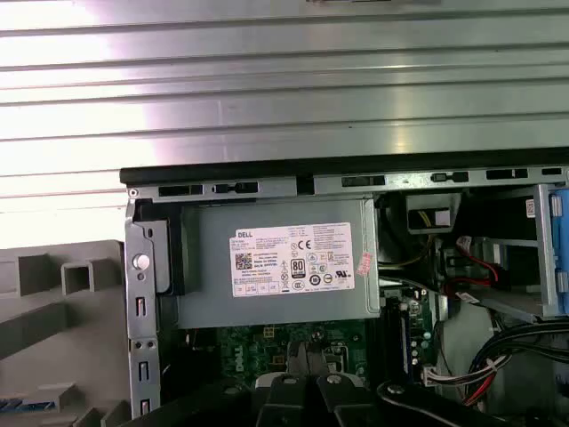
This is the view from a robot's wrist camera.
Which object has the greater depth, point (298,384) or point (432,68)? Point (432,68).
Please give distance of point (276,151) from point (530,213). Approximately 24.0 centimetres.
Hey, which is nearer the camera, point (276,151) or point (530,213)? Point (530,213).
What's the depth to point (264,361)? Approximately 36.2 centimetres.
